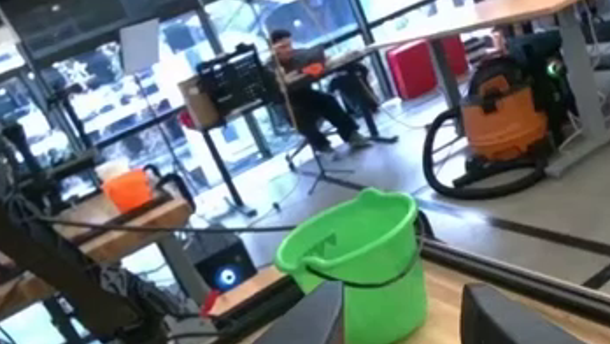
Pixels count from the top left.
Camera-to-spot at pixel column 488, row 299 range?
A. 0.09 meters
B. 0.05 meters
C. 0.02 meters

A.

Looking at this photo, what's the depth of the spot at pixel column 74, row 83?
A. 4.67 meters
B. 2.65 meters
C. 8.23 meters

A.

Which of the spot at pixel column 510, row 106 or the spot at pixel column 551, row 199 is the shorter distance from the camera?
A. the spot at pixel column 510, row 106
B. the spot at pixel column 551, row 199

B.

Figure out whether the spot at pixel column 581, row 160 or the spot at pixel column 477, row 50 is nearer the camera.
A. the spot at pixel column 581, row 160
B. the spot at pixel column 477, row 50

A.

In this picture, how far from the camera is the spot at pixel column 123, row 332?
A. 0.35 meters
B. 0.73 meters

B.

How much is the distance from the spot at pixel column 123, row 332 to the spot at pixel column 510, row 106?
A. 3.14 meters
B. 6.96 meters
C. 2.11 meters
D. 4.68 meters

A.

